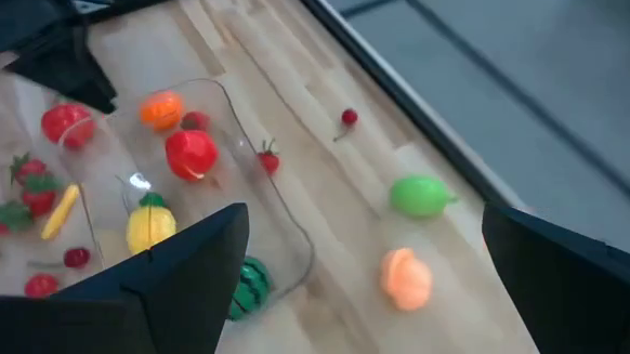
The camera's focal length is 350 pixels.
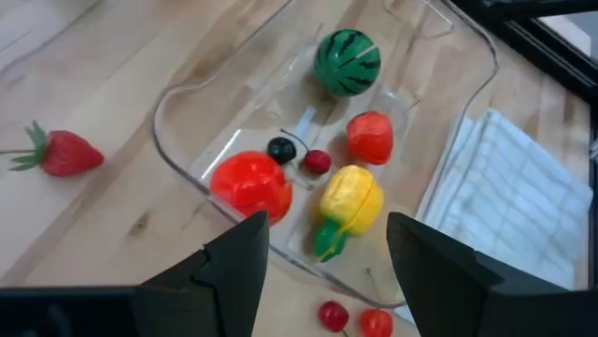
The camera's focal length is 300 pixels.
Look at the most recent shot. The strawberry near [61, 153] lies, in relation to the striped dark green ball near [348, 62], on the left side of it in the image.
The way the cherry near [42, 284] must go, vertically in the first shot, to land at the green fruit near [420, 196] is up.
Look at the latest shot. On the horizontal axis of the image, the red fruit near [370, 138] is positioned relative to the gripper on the right.
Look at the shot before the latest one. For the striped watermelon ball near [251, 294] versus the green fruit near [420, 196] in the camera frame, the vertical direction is down.
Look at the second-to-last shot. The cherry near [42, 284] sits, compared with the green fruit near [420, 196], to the left in the photo.
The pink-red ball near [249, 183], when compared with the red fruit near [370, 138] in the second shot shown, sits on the left.
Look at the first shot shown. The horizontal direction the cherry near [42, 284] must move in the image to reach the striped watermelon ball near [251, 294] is right.
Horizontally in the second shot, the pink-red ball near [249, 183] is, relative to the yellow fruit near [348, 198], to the left.
